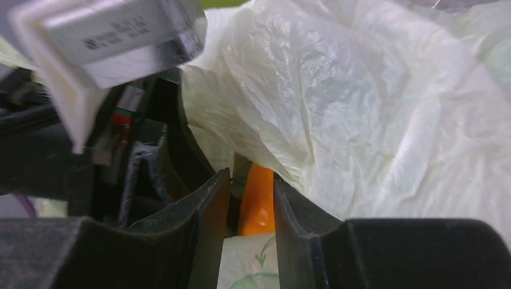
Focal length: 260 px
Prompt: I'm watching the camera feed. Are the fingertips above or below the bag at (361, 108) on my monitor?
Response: below

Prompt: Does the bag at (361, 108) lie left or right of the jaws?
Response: right

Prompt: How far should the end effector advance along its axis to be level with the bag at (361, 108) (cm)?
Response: 5.2 cm

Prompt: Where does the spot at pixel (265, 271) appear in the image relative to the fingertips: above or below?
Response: below

